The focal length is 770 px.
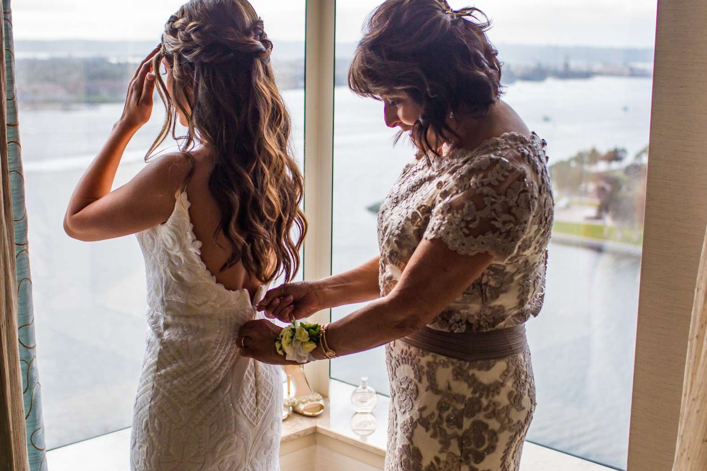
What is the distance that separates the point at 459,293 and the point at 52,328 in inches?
51.5

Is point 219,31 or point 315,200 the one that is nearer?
point 219,31

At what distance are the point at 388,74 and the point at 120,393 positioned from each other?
1.44 metres

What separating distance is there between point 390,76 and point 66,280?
48.0 inches

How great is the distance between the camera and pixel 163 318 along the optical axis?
1.80 meters

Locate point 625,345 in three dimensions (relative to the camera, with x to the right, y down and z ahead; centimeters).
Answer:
(78, 31, 223)

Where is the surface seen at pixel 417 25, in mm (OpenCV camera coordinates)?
(140, -458, 1686)

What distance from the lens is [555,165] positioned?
2312 mm

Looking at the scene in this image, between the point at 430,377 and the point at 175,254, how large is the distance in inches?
25.7

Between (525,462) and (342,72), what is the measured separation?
1.45m

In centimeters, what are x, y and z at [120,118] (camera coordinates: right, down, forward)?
(-57, -29, 188)

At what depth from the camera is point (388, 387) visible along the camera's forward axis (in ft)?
8.67

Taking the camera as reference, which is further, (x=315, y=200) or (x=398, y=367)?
(x=315, y=200)

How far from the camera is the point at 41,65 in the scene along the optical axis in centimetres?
214

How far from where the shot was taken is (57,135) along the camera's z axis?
2213mm

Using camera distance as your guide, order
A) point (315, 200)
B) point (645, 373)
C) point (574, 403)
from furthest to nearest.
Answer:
point (315, 200), point (574, 403), point (645, 373)

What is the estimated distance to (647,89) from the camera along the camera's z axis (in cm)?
211

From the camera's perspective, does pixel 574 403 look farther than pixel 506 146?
Yes

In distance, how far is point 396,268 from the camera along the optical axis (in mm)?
1822

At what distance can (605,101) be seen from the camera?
2180 mm

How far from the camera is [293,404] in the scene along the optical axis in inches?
111

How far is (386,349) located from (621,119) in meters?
0.92

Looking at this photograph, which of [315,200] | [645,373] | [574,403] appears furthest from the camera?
[315,200]
